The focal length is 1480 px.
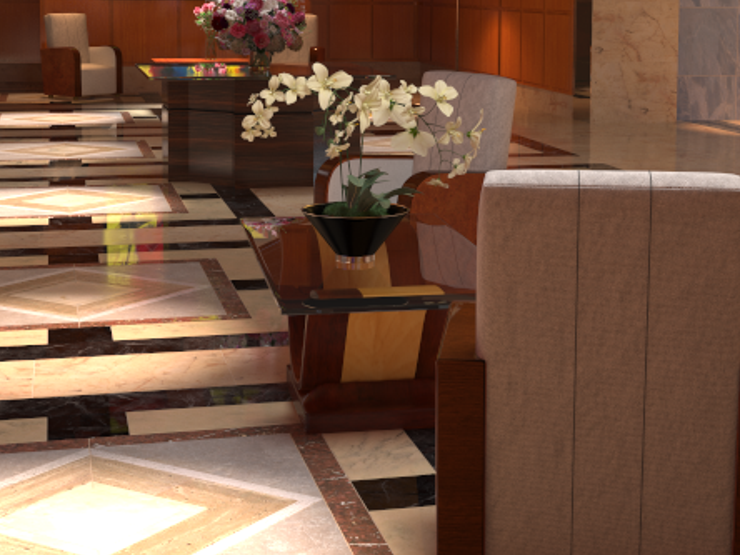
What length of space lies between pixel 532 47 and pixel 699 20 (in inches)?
79.4

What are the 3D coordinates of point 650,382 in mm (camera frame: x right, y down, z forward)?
(583, 217, 3069)

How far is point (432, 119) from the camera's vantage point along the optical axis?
636 cm

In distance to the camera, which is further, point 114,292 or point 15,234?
point 15,234

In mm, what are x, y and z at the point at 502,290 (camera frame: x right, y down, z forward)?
(273, 27, 3043)

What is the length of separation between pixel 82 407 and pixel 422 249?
1.19m

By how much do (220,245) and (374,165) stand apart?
1489 mm

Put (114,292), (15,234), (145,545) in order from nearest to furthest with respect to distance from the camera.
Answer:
(145,545) < (114,292) < (15,234)

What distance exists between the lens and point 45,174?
1043 centimetres

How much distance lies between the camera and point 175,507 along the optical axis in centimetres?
391

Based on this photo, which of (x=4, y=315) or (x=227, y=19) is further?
(x=227, y=19)

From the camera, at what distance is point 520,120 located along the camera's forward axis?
1454 centimetres

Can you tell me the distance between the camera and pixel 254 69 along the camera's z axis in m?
10.2

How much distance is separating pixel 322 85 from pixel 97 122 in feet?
33.3

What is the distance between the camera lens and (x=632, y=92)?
46.9 feet

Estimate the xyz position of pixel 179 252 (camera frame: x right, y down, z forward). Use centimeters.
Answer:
(-95, -13, 746)

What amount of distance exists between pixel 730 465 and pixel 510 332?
0.55 meters

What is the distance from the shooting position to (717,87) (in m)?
14.6

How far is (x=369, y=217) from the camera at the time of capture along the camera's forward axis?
442 cm

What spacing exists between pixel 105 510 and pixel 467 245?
1540 millimetres

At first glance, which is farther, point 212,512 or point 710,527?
point 212,512

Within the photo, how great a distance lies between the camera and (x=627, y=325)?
9.96 feet

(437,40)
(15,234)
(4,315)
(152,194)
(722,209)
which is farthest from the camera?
(437,40)
